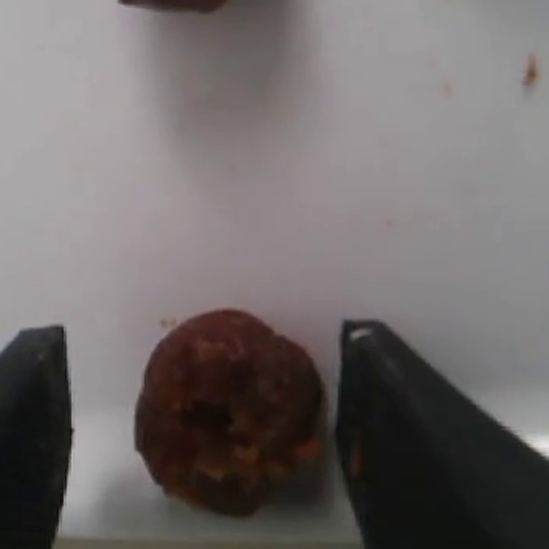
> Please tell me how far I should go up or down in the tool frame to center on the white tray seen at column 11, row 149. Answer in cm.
2.6 centimetres up
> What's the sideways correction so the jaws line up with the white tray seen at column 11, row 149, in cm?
3.5 centimetres left
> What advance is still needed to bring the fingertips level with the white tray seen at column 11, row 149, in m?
~0.033 metres
